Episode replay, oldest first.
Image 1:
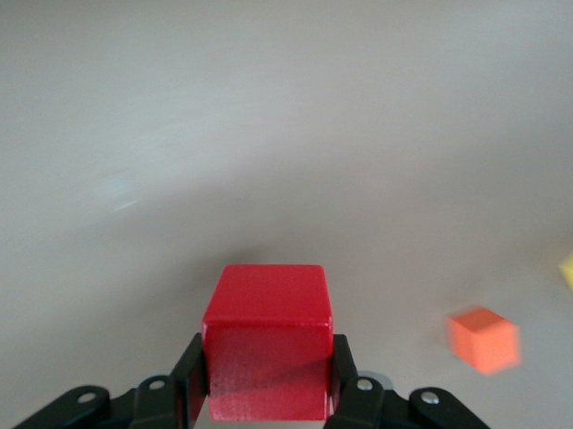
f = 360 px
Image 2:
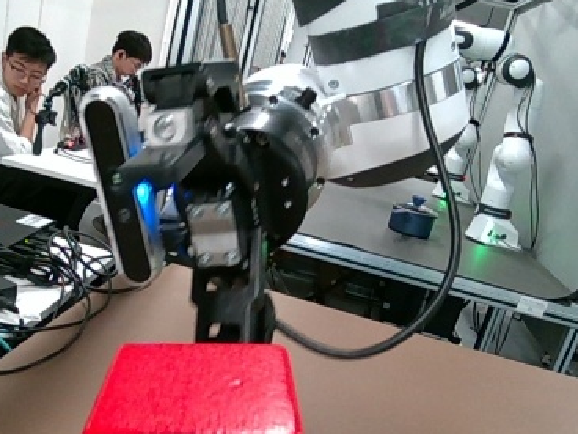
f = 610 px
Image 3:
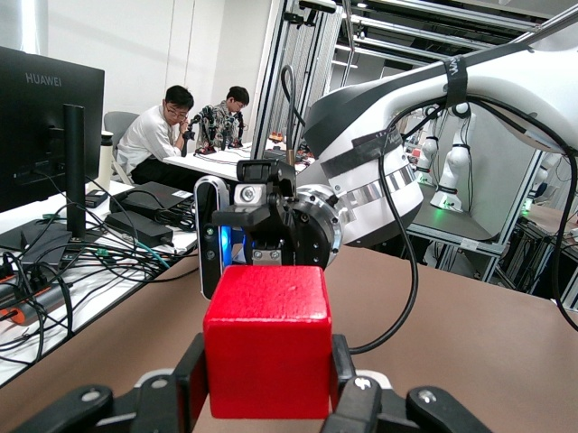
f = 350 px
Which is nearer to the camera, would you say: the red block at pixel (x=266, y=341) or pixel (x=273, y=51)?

red block at pixel (x=266, y=341)

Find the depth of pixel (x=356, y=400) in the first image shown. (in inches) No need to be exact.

4

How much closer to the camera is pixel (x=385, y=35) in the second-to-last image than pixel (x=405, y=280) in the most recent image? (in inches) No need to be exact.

29

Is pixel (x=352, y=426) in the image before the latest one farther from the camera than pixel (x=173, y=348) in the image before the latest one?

Yes

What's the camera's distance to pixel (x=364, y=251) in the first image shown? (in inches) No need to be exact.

15

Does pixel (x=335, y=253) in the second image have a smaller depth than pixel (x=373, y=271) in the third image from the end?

No

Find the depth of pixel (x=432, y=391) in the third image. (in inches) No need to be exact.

4

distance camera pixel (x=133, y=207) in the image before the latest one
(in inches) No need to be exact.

13

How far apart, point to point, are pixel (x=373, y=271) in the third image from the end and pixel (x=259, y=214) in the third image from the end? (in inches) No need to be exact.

6

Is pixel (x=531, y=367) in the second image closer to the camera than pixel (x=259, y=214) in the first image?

No

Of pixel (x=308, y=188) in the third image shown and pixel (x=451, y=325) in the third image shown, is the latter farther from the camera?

Yes

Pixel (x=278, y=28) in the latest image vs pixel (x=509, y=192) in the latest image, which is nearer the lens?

pixel (x=278, y=28) in the latest image

